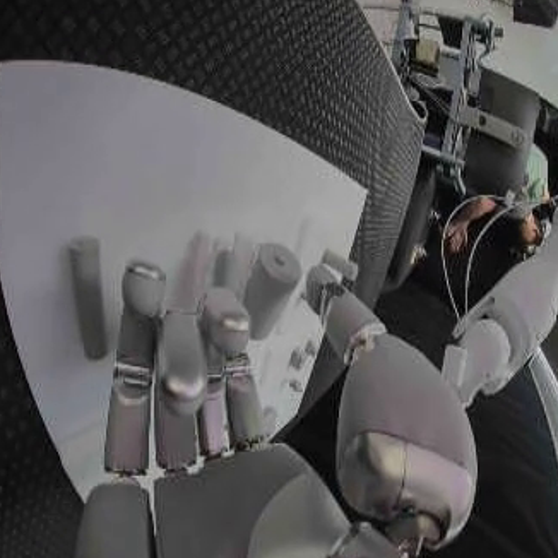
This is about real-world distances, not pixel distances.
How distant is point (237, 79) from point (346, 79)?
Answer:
14.0 centimetres.
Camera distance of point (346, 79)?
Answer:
20.5 centimetres.
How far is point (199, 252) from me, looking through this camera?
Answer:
14.4 centimetres.
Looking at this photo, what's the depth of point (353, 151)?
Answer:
26.4 centimetres.
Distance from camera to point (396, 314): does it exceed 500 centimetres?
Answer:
Nope.
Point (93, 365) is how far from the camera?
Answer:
10.4 centimetres.
